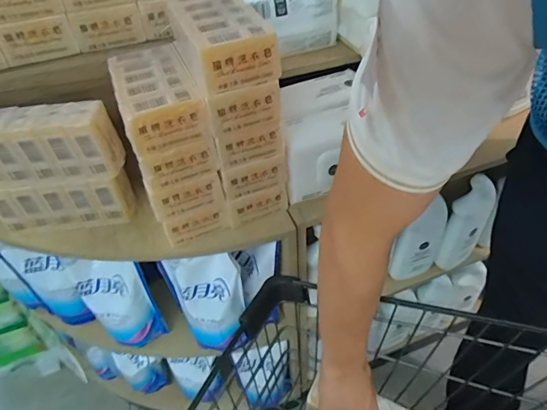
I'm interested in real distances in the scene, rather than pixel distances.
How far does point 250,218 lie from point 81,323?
48.0 centimetres

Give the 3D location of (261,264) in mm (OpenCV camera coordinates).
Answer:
(-19, 99, 682)

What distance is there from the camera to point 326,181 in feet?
1.99

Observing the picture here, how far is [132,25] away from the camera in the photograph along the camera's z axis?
1.845 feet

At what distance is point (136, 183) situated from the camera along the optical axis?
0.68 m

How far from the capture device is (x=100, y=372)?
3.357ft

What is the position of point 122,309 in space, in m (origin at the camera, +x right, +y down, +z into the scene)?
(-0.255, 0.176, 0.711)

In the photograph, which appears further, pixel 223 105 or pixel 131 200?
pixel 131 200

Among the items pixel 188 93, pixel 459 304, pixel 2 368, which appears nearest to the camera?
pixel 188 93

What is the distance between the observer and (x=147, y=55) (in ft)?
1.76

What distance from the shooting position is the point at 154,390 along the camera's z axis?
40.21 inches

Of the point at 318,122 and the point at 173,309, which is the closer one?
the point at 318,122

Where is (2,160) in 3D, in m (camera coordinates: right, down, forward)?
(-0.331, -0.055, 0.521)

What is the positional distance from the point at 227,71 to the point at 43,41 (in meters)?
0.27

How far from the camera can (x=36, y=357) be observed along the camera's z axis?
3.927 ft

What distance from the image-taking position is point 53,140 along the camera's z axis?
0.51 metres

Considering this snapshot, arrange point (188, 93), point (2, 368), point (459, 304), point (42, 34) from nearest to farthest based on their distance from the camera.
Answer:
1. point (188, 93)
2. point (42, 34)
3. point (459, 304)
4. point (2, 368)

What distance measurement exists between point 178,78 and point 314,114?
0.21 meters

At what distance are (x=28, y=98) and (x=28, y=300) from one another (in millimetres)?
471

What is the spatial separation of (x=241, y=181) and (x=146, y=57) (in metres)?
0.20

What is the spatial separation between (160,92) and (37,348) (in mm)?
1055

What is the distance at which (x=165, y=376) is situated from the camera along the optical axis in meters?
1.03
